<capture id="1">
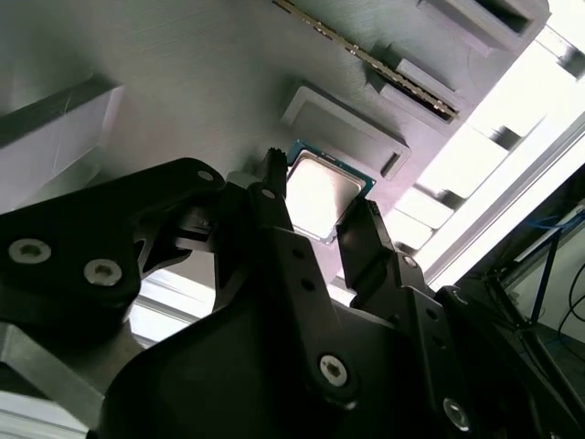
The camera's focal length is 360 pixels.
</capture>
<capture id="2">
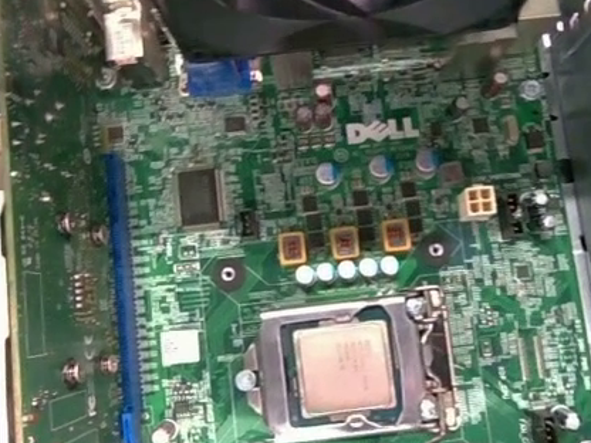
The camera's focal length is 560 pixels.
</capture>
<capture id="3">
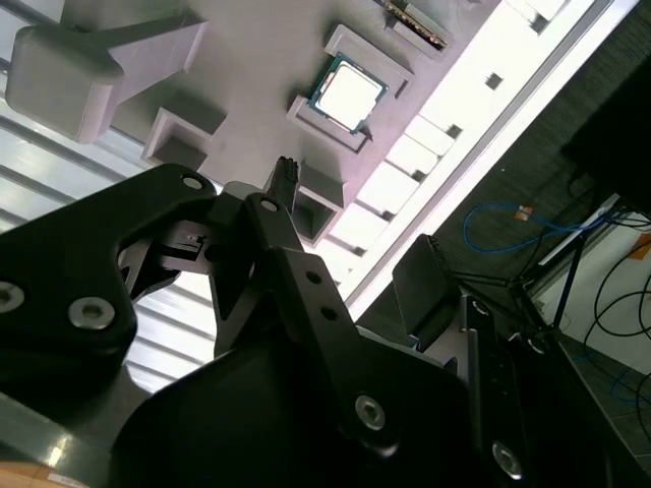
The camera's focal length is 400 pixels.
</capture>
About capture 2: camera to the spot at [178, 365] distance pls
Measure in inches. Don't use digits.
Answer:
Eight inches
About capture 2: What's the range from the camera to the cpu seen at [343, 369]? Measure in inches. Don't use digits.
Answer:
Seven inches
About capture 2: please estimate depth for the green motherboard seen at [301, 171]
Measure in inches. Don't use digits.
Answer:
Eight inches
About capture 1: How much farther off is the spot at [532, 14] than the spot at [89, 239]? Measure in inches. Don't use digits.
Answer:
Two inches
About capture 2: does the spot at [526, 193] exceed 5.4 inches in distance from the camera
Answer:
Yes
